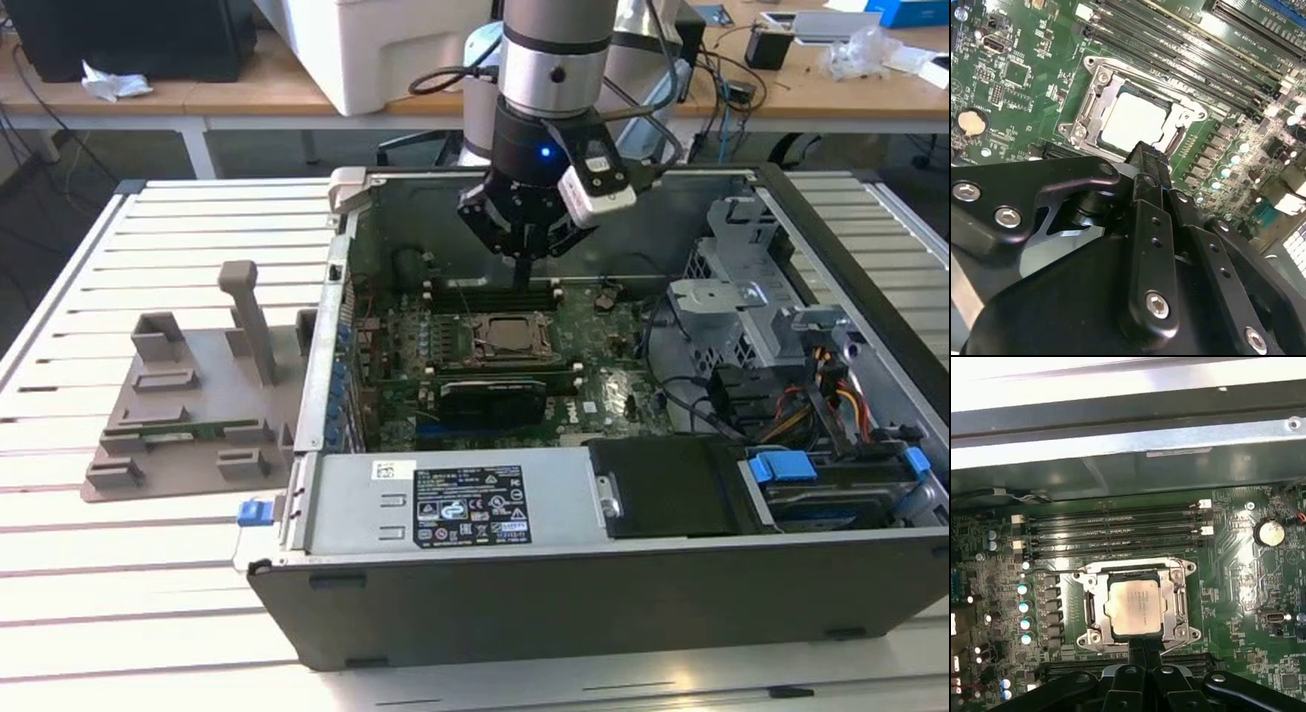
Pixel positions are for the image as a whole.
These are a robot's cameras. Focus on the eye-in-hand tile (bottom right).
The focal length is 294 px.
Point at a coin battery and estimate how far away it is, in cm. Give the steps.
Location: (1270, 532)
Endpoints: (1269, 517), (1269, 546)
Size in pixels = 546 - 517 = 29 px
Actual size ~ 2.4 cm
Distance from the camera = focal length * actual size / size in pixels = 294 * 2.4 / 29 = 24.3 cm
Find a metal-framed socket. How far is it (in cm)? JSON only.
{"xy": [1090, 608], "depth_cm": 24.2}
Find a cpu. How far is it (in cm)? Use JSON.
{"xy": [1135, 607], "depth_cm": 23.7}
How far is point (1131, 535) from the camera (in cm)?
24.4
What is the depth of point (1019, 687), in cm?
24.9
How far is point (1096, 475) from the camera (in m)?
0.177
